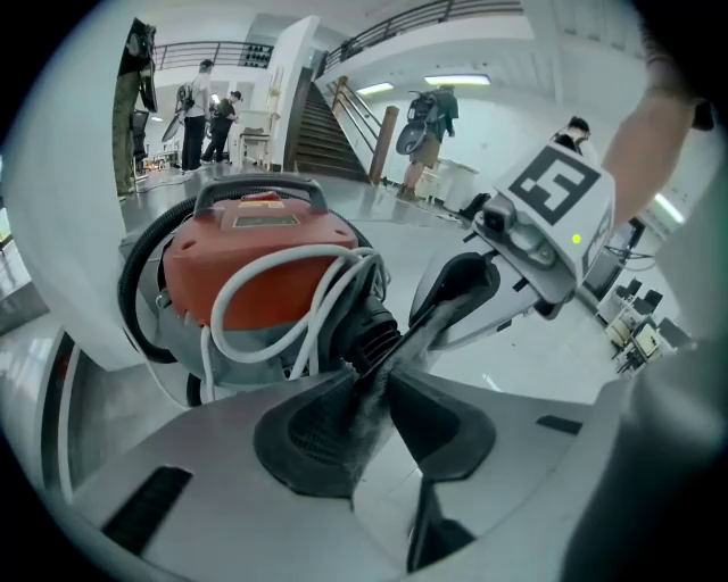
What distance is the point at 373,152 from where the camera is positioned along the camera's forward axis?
2.247 m

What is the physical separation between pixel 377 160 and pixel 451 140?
156.6 centimetres

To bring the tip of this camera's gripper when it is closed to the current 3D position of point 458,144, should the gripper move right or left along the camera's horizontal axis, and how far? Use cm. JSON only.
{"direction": "right", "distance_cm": 160.8}

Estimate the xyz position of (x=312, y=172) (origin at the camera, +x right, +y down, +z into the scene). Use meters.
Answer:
(-0.731, -1.547, 1.961)

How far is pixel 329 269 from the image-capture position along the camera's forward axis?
0.127 metres

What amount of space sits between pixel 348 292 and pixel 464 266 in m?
0.108

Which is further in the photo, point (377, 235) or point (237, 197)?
point (377, 235)

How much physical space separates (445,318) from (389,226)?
712 mm

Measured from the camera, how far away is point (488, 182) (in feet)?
7.109

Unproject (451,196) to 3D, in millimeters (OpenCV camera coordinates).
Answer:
(1345, -1495, 2410)

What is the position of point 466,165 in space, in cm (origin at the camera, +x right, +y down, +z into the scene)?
(170.5, -211.9, 232.3)

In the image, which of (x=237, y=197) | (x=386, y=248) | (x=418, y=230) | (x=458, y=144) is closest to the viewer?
(x=237, y=197)

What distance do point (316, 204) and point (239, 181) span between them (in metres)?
0.087

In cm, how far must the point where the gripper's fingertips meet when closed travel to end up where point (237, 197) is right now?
34.2

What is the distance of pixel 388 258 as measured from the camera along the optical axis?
526mm

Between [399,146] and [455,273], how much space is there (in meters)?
2.302

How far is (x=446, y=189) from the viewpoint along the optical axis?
2.673 m

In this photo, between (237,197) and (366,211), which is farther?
(366,211)

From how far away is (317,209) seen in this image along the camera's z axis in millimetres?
187

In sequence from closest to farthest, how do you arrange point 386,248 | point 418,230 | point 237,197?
point 237,197 → point 386,248 → point 418,230

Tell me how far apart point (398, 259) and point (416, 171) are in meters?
1.937

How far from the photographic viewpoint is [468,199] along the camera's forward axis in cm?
249.9

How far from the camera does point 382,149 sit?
215.8 centimetres

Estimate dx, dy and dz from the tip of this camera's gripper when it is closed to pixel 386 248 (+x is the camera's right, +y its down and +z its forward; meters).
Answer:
(0.056, -0.192, 0.467)

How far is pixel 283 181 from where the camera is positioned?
15.7cm

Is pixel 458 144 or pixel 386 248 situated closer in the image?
pixel 386 248
